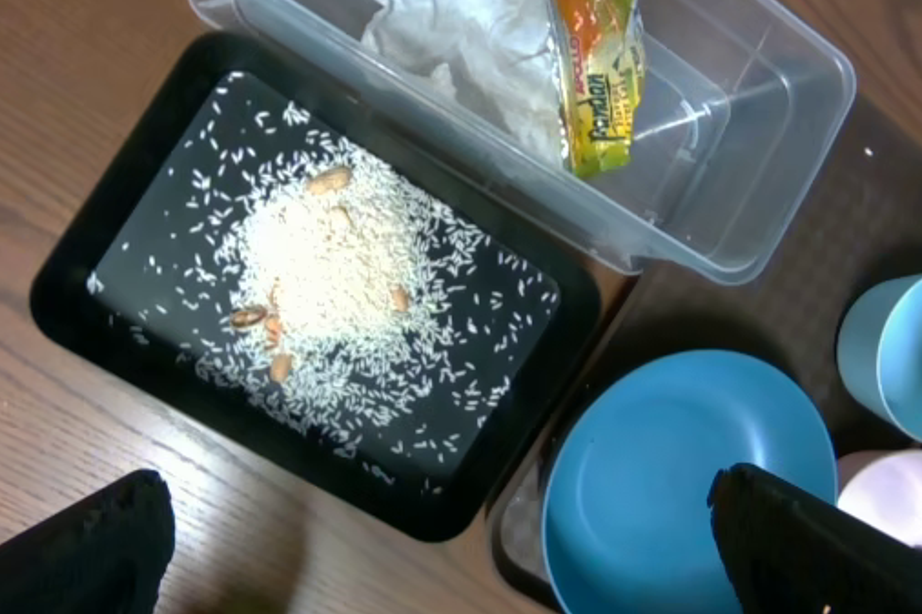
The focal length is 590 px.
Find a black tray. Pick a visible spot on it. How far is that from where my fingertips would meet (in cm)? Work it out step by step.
Where the fingertips would meet: at (432, 500), depth ≈ 9.5 cm
Black tray: at (99, 332), depth ≈ 33.9 cm
Forward = object depth - fingertip depth = 33.9 - 9.5 = 24.4 cm
Right of the fingertips ≈ -19.5 cm
Down from the fingertips ≈ -1.0 cm
Distance = sqrt(forward^2 + right^2 + down^2) = sqrt(24.4^2 + (-19.5)^2 + (-1.0)^2) = 31.3 cm
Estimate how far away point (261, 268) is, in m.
0.350
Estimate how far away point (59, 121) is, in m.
0.328
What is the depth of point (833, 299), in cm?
42.6
